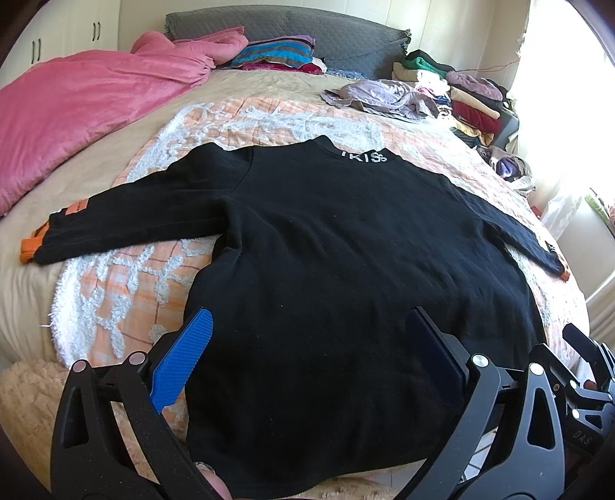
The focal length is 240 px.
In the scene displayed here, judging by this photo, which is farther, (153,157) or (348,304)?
(153,157)

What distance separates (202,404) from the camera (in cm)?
12.2

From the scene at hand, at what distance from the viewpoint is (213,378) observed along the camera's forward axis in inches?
5.20

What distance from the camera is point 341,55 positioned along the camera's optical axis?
1.480 m

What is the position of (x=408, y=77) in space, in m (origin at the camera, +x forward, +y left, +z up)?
(1.380, -0.790, 1.312)

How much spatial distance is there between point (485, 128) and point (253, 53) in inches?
72.26

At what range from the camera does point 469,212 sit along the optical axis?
0.324 metres

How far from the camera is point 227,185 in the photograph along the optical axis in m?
0.262

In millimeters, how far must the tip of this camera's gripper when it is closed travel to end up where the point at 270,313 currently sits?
40

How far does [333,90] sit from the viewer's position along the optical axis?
79.7 centimetres

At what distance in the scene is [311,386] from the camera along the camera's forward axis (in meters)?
0.142

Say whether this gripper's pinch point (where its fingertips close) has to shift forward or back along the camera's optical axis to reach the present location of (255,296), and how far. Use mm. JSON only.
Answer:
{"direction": "forward", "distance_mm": 35}

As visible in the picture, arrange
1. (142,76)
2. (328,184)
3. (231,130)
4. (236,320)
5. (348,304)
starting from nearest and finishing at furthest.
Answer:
(236,320), (348,304), (328,184), (231,130), (142,76)

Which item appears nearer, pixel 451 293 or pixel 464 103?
pixel 451 293

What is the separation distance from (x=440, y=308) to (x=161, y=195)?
1.060ft

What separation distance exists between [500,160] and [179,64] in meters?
1.916

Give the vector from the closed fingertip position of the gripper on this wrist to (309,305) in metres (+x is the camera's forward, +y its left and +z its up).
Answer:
(0.038, -0.002, -0.009)

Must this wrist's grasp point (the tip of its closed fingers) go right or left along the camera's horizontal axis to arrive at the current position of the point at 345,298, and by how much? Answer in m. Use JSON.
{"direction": "right", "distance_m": 0.029}

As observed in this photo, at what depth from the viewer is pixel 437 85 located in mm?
1259

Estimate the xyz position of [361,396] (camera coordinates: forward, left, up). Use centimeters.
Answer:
(14.4, -3.9, -11.0)

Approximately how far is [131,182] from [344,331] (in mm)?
341

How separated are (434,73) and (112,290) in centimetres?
206.4

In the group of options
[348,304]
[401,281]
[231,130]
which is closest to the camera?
[348,304]

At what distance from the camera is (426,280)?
0.204 metres

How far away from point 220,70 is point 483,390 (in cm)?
180.7

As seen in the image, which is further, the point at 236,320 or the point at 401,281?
the point at 401,281

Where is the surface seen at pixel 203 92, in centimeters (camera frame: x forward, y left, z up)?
(71.7, 40.3, 59.6)
